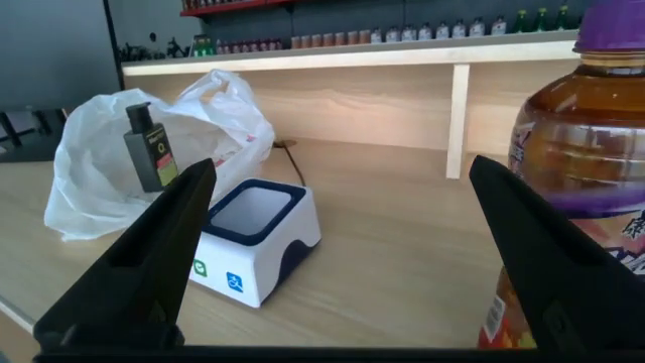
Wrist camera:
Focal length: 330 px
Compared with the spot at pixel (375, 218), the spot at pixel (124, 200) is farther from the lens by 12.9 centimetres.
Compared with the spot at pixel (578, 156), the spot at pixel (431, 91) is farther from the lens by 39.2 centimetres.
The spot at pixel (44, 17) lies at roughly 75.0 centimetres from the camera.
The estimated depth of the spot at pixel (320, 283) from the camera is 31.7 centimetres.
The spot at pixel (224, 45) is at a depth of 218.3 centimetres.
